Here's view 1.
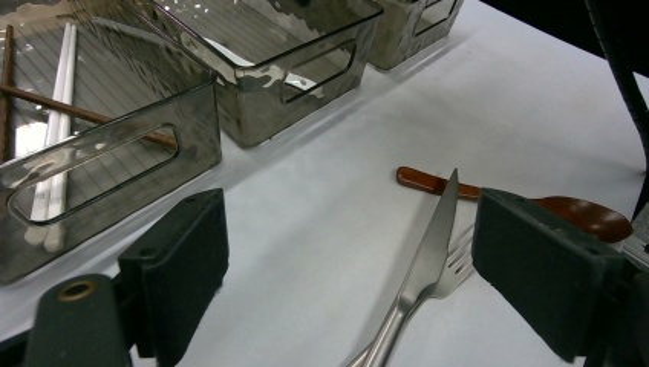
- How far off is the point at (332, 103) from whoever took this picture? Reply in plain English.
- I'd estimate 31.5 cm.
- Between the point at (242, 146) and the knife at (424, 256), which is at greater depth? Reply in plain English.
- That's the point at (242, 146).
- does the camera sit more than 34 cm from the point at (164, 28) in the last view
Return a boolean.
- false
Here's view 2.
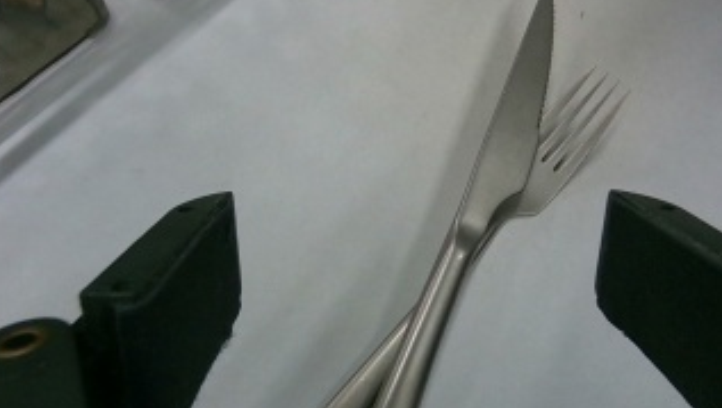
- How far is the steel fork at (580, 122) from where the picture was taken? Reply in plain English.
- That's 20.3 cm.
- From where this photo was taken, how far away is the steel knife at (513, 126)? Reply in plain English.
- It's about 18.3 cm away.
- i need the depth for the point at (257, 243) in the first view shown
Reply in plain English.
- Somewhere near 22.0 cm.
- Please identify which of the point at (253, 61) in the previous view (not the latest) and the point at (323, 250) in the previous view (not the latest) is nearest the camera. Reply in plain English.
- It looks like the point at (323, 250) in the previous view (not the latest) is nearer.
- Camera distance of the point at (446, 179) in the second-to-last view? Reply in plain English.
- It's 27.2 cm away.
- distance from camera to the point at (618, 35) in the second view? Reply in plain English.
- Somewhere near 22.2 cm.
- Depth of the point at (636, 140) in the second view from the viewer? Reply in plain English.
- About 20.2 cm.
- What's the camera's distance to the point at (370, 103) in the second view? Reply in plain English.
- Somewhere near 19.8 cm.
